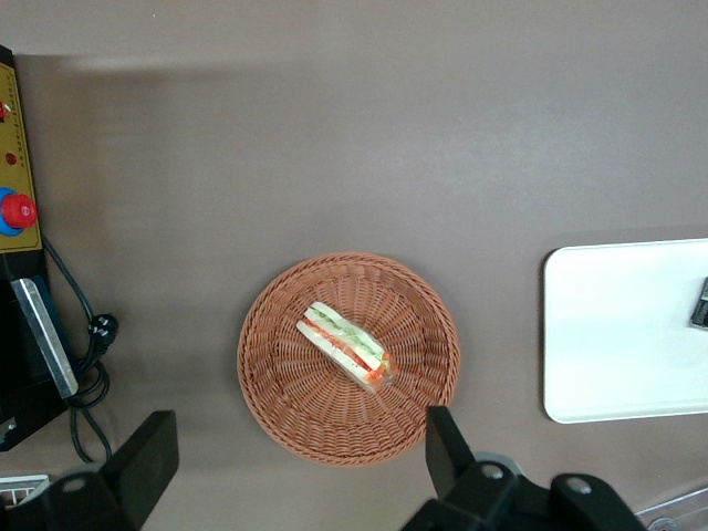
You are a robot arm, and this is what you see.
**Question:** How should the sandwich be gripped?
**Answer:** Grip it gently by its sides so the soft bread and filling aren't squashed.

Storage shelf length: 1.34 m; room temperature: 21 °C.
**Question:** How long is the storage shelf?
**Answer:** 1.34 m

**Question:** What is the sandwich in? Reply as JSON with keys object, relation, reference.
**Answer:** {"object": "sandwich", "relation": "in", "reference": "round wicker basket"}

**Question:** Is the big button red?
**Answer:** Yes, the big button is red.

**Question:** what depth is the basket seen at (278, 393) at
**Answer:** roughly 24 in

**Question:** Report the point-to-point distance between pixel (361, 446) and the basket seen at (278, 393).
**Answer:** roughly 5 in

